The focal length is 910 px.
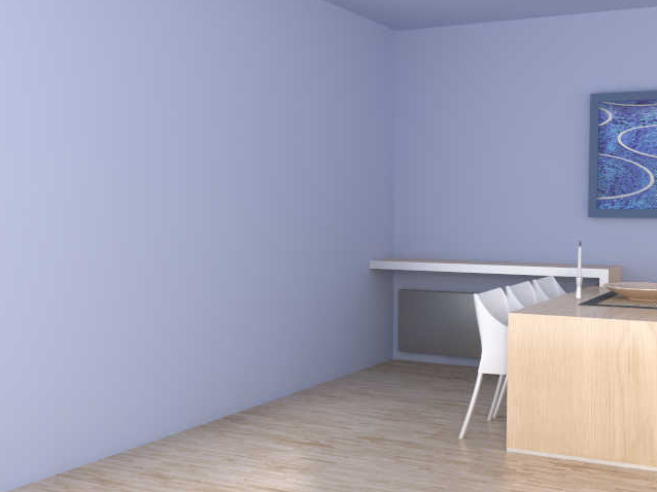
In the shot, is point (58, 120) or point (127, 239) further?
point (127, 239)

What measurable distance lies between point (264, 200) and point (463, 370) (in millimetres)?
2317

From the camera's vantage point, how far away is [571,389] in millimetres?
4534

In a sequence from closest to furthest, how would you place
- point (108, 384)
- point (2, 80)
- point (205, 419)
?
point (2, 80)
point (108, 384)
point (205, 419)

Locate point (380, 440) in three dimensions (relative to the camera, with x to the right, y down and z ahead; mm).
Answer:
(281, 1047, 4917)

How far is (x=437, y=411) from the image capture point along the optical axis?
5.63m

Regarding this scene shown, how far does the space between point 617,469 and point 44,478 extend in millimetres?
2696

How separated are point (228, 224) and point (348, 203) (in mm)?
1567

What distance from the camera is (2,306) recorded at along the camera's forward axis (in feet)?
13.0

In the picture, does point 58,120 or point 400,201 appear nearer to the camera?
point 58,120

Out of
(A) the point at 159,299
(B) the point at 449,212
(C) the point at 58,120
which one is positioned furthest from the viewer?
(B) the point at 449,212

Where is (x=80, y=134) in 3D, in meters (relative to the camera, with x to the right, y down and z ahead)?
(-1.17, -0.53, 4.34)

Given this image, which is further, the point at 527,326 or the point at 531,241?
the point at 531,241

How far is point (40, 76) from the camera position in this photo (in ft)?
13.5

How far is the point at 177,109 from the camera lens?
4.98 meters

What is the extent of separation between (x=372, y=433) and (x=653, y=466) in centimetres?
149

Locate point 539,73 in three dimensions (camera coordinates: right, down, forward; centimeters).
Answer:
(159, -131, 691)

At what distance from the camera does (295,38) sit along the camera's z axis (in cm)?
605

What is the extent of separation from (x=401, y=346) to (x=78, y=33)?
4033 mm

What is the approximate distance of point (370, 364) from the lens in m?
7.19

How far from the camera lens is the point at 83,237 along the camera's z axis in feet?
14.4

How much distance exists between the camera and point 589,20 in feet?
22.0

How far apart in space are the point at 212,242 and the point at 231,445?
1.19 meters
